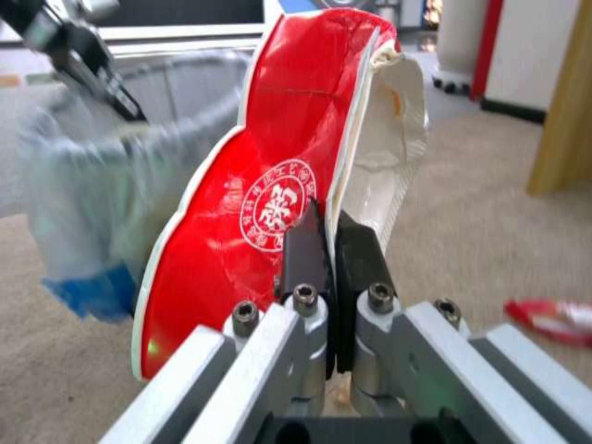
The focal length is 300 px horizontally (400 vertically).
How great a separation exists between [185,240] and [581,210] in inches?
37.21

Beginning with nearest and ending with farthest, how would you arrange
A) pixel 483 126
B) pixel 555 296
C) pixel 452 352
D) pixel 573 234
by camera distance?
pixel 452 352 → pixel 555 296 → pixel 573 234 → pixel 483 126

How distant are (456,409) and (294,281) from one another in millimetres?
50

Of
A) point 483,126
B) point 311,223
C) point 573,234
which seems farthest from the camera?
point 483,126

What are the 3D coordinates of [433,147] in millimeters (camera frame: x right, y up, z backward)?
(505, 208, -1086)

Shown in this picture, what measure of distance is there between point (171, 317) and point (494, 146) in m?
1.256

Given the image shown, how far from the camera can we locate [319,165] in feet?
0.452

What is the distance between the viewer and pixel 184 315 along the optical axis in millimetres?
131

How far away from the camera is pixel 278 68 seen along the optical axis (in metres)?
0.158

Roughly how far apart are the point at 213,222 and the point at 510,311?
1.683 feet

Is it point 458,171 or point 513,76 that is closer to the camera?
point 458,171

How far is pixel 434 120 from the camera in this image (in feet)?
4.490

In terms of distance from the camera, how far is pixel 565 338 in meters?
0.433

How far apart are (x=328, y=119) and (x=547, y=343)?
0.495 meters

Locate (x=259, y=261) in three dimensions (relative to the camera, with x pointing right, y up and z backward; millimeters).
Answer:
(-16, -13, -133)

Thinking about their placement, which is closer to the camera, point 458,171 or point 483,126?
point 458,171

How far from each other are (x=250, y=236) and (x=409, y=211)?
0.667 metres

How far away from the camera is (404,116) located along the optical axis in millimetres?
145

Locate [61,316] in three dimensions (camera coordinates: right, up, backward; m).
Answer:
(-0.401, -0.120, -0.514)

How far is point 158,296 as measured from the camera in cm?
13.2

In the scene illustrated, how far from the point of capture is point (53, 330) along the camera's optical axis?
49.1cm

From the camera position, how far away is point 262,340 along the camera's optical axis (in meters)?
0.072

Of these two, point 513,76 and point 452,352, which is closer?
point 452,352
